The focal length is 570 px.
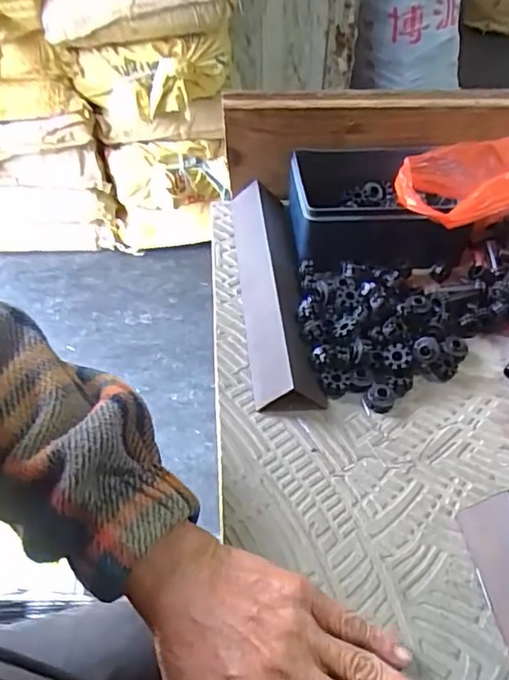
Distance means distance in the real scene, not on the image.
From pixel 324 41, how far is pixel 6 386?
207.5 cm

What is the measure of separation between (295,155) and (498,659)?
0.408 metres

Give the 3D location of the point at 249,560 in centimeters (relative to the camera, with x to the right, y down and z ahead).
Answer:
(-0.3, 11.8, 30.3)

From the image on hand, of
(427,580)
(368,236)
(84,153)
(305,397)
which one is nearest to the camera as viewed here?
(427,580)

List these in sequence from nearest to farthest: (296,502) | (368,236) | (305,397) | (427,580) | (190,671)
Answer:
(190,671), (427,580), (296,502), (305,397), (368,236)

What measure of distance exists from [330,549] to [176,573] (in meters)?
0.094

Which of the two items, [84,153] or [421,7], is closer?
[84,153]

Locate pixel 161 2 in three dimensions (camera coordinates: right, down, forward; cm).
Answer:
(-22.8, -83.2, 148.7)

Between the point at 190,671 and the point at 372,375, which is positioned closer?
the point at 190,671

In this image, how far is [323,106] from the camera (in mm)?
505

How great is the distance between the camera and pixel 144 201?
5.895 feet

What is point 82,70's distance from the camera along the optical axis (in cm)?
158.0

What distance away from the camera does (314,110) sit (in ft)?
1.668

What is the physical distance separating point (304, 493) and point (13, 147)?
1.574 m

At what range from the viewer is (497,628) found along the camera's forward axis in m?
0.298

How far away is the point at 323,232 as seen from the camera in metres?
0.466

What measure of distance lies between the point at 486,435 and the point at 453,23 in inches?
86.41

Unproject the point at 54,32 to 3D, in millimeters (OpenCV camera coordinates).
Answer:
(-480, -737, 1456)

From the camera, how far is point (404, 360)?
15.77 inches

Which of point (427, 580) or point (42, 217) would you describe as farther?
point (42, 217)

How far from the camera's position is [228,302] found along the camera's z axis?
0.471 metres

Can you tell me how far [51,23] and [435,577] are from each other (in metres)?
1.545

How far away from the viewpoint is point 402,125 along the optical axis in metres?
0.513
